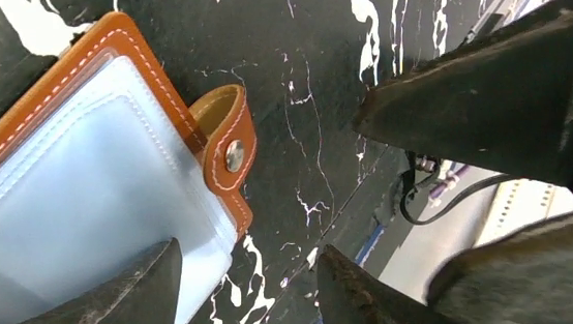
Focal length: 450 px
Input: How much distance separates the camera from point (438, 318) in cm?
Output: 8.4
Input: Checking: how far is point (158, 112) from point (471, 101) in cm?
Output: 8.2
Input: Point (243, 243) or point (73, 110), farther from camera?
Output: point (243, 243)
